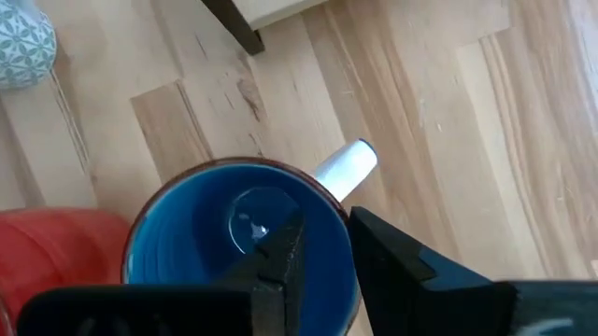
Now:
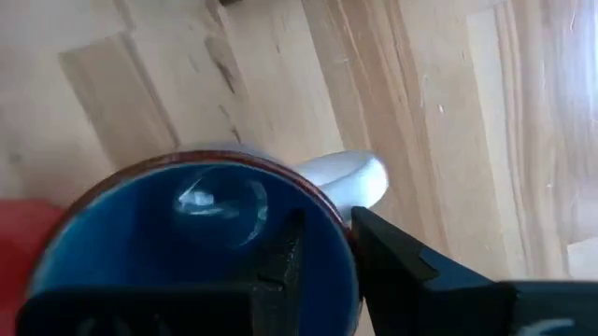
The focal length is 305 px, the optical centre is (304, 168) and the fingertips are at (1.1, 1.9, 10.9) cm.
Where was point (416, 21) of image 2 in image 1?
[410, 56]
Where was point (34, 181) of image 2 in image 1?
[105, 195]
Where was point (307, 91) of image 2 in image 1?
[319, 118]
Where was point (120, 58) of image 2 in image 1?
[174, 99]
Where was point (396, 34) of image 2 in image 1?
[393, 68]
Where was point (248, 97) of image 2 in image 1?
[269, 123]
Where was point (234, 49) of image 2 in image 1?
[260, 88]
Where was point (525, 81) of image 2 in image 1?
[519, 101]
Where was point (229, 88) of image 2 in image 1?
[255, 116]
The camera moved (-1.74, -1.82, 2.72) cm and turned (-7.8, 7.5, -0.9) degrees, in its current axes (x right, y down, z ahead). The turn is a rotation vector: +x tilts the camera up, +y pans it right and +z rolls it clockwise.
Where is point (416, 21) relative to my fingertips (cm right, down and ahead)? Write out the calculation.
Same point in image 1: (410, 56)
Lens distortion: small
Corrected for the turn = (410, 56) rotated by (7.8, -7.5, 0.9) degrees = (374, 13)
Shift in x = 374 - 416 = -42 px
Pixels from centre = 374 - 304 = 70 px
Depth = (focal length * move right - pixels from centre * move ahead) / shift = (305 * (-1.74) - 70 * 2.72) / (-42) = (-530.7 - 190.4) / (-42) = -721.1 / (-42) = 17.2 cm
Right of the camera = (x - centre x) * depth / focal length = (416 - 304) * 17.2 / 305 = 6.3 cm
Down from the camera = (y - centre y) * depth / focal length = (21 - 168) * 17.2 / 305 = -8.3 cm
Offset = (right, down, depth) - fingertips = (6.3, -8.3, 17.2) - (1.1, 1.9, 10.9) = (5.2, -10.2, 6.3) cm
Between the fingers? no
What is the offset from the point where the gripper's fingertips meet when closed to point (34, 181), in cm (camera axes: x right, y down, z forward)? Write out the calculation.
Same point in image 1: (105, 195)
Lens distortion: small
Corrected for the turn = (105, 195) rotated by (7.8, -7.5, 0.9) degrees = (43, 150)
Shift in y = 150 - 181 = -31 px
Pixels from centre = 150 - 168 = -18 px
Depth = (focal length * move down - pixels from centre * move ahead) / shift = (305 * (-1.82) - (-18) * 2.72) / (-31) = (-555.1 - (-48.96)) / (-31) = -506.14 / (-31) = 16.3 cm
Right of the camera ~ -14.6 cm
Down from the camera ~ 0.7 cm
Offset = (right, down, depth) - fingertips = (-14.6, 0.7, 16.3) - (1.1, 1.9, 10.9) = (-15.7, -1.2, 5.4) cm
Between the fingers? no
